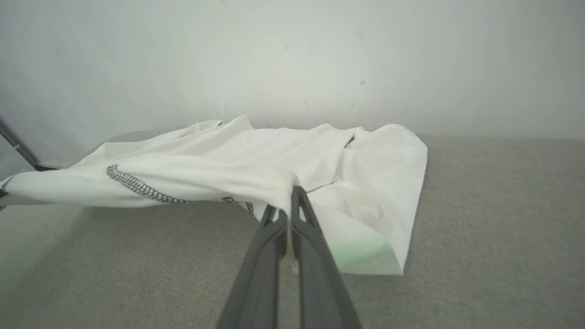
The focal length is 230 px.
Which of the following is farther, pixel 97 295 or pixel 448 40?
pixel 448 40

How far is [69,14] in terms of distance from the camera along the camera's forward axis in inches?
19.04

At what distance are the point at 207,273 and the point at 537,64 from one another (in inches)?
23.66

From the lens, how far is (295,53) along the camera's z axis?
17.43 inches

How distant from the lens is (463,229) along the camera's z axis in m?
0.208

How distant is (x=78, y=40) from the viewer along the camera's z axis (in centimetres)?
51.8

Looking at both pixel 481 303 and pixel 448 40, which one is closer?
pixel 481 303

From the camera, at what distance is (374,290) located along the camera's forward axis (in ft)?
0.594

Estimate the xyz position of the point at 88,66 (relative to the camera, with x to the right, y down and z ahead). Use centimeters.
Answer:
(-52.1, -29.8, 55.5)

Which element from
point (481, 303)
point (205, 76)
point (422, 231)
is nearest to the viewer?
point (481, 303)

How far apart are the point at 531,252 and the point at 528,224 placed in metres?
0.032

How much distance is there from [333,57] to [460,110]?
27.3cm

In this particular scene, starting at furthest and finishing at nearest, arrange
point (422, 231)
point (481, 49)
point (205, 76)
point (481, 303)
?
point (205, 76) > point (481, 49) > point (422, 231) > point (481, 303)

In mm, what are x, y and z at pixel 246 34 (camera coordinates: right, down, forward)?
(-91, -292, 439)

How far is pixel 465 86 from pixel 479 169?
0.241 metres

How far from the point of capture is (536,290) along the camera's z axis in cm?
15.4

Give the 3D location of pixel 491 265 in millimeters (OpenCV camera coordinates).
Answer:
(160, 67, 176)

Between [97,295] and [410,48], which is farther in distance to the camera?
[410,48]

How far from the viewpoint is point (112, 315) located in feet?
0.681

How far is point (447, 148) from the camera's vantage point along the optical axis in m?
0.312

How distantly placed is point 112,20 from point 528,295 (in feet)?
2.566

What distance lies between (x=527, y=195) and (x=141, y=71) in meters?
0.737

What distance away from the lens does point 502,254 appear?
0.180 meters
